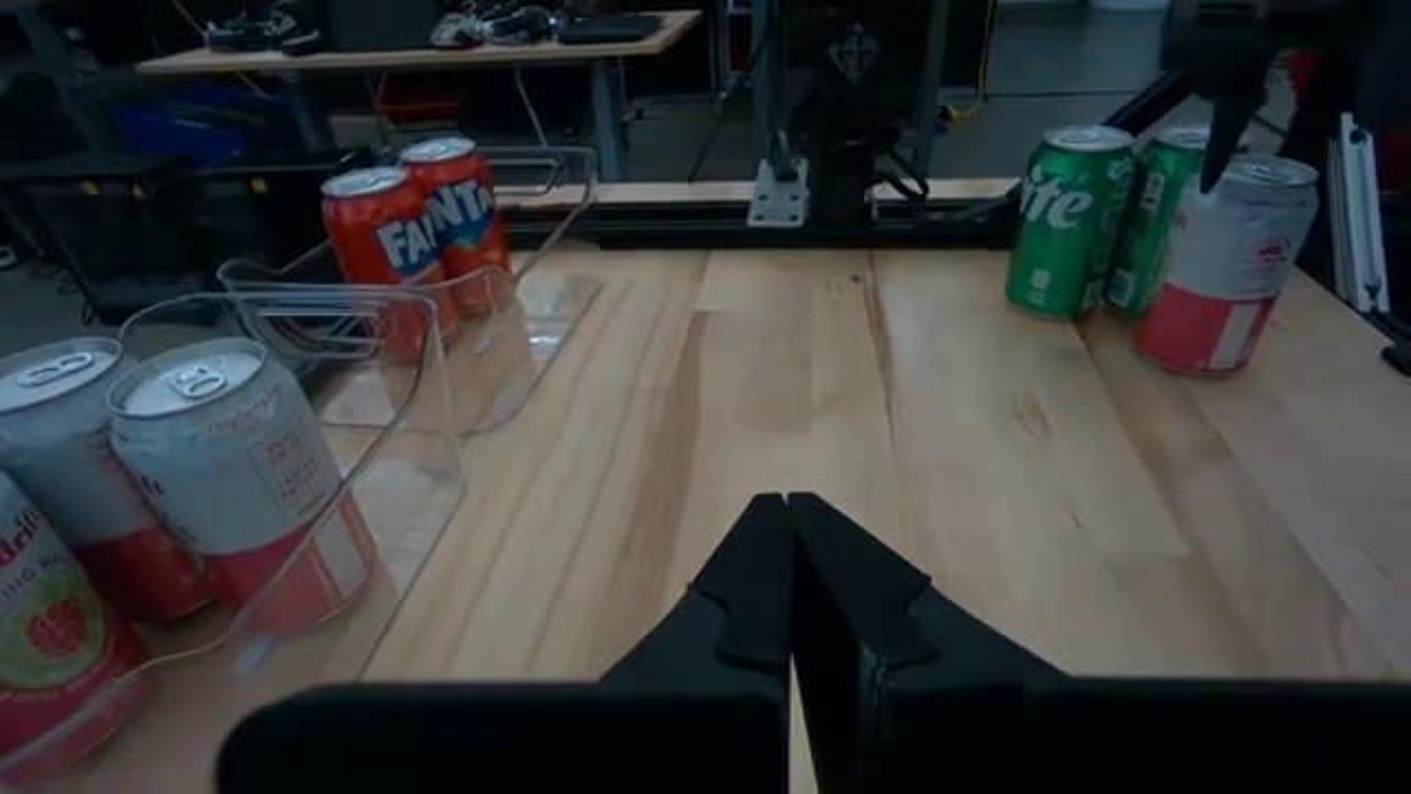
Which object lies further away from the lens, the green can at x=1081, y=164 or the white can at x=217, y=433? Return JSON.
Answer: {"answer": "green can"}
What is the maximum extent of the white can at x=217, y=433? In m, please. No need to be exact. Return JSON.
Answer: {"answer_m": 0.13}
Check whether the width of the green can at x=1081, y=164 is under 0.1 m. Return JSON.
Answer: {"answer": true}
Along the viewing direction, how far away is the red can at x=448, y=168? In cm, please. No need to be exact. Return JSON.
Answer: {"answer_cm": 51}
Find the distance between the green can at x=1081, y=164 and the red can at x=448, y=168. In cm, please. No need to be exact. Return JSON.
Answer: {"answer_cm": 43}
